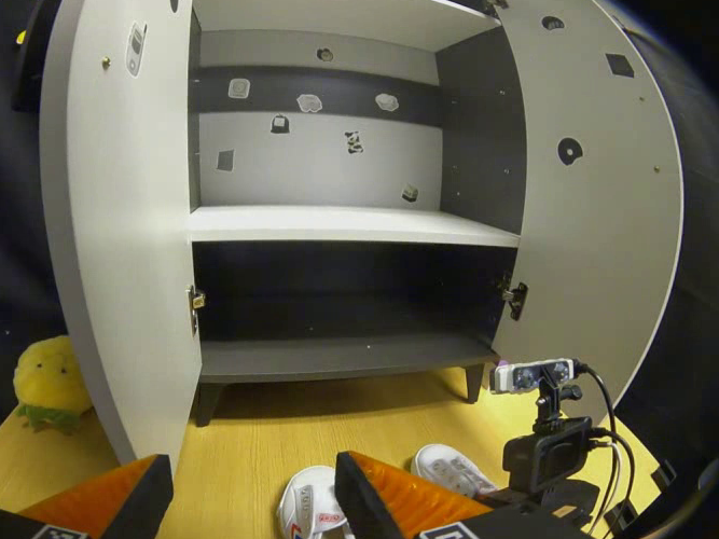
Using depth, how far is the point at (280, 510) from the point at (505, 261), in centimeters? 49cm
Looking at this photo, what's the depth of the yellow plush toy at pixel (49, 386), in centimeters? 31cm
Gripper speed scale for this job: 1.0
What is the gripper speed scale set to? 1.0
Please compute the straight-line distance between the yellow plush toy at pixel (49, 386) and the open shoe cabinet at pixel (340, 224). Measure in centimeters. 48cm
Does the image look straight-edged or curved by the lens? Curved, with wide-angle distortion
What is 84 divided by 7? 84 divided by 7 is 12.
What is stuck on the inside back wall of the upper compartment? Small assorted stickers
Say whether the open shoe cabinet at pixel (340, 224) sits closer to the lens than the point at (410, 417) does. yes
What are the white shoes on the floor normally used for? They are worn on the feet for walking and protection.
